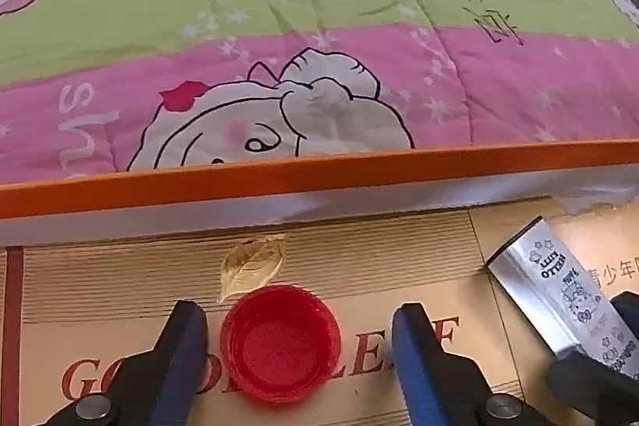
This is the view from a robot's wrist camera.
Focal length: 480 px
From the image, the width of the red bottle cap is estimated at 30 millimetres.
Seen from the camera, the red bottle cap lies at a depth of 125 millimetres.
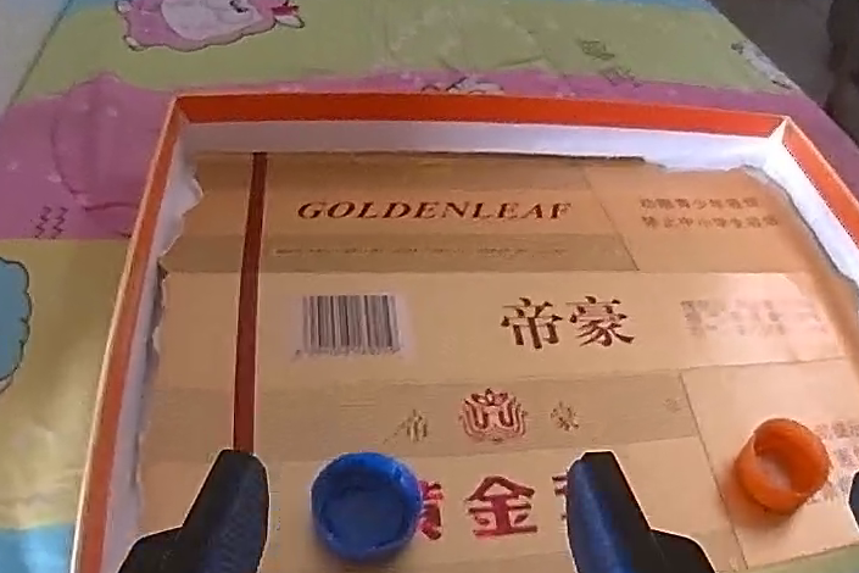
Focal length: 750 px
From the image, the width of the round blue plastic bottle cap seen at (364, 496) is estimated at 30 millimetres.
Seen from the camera, the orange cap seen at (785, 463) lies at a depth of 225 millimetres.
